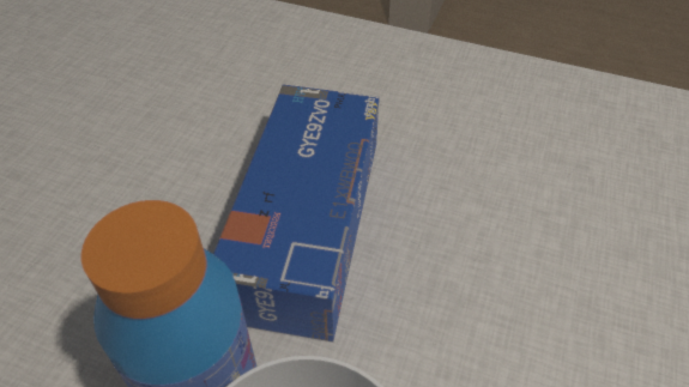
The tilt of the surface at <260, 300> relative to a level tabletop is 90°.
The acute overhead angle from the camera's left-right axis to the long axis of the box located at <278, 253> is 79°.
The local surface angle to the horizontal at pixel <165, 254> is 0°.
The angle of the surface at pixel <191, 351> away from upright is 22°.
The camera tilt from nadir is 41°.
